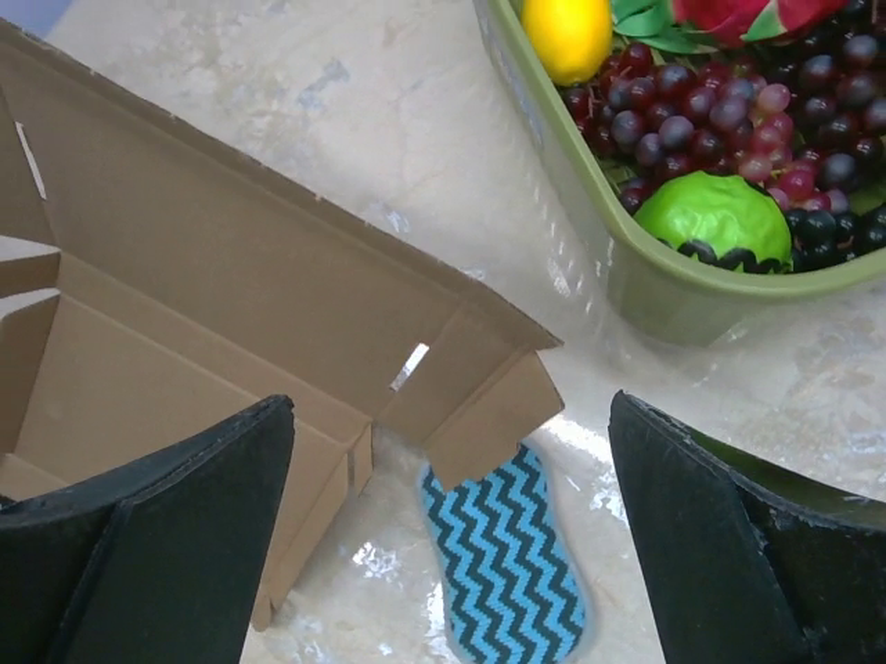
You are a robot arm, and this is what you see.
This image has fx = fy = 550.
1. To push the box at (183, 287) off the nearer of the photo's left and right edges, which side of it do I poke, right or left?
right
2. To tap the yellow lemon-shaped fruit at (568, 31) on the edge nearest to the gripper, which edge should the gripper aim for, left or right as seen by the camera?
left
